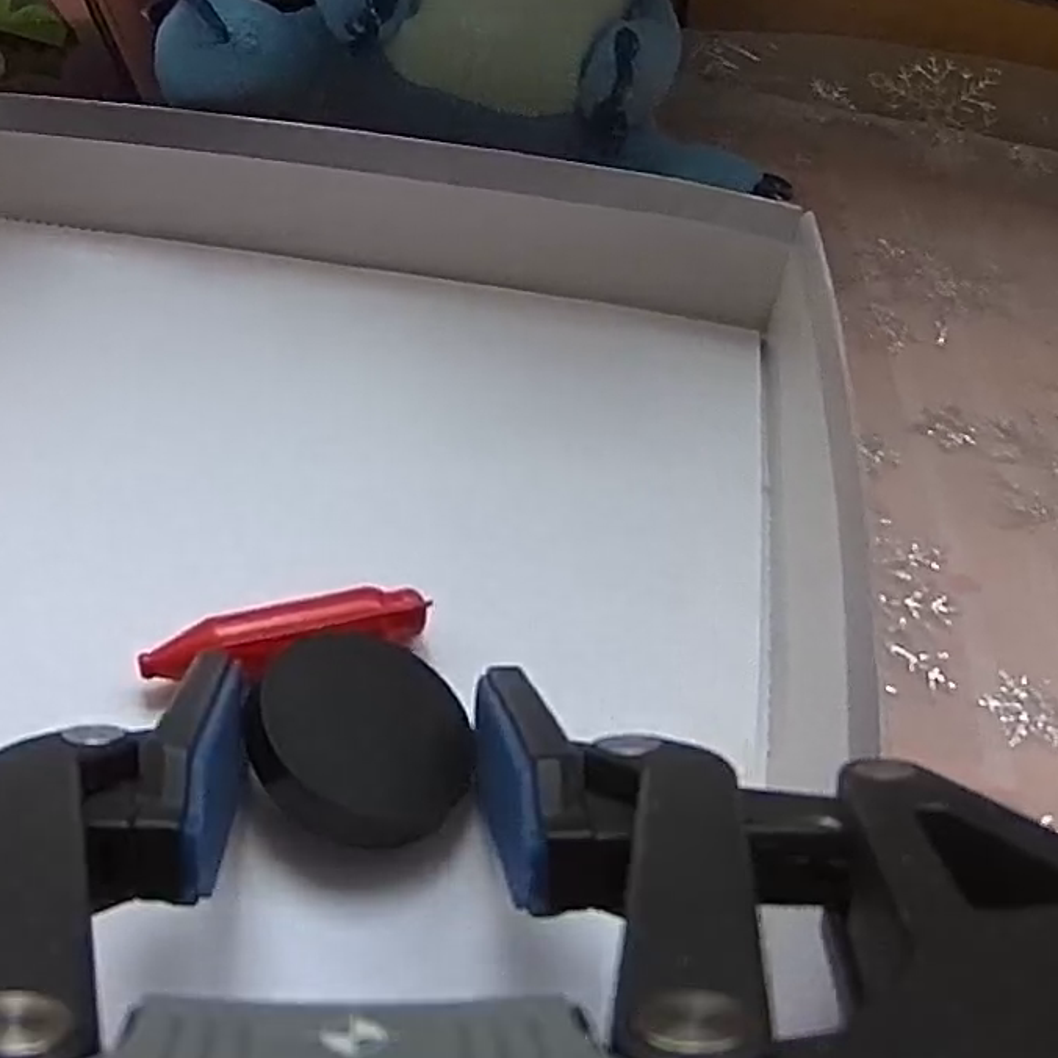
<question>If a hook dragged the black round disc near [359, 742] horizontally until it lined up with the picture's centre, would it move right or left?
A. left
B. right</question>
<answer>B. right</answer>
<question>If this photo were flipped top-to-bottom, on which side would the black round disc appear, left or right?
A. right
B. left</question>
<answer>B. left</answer>
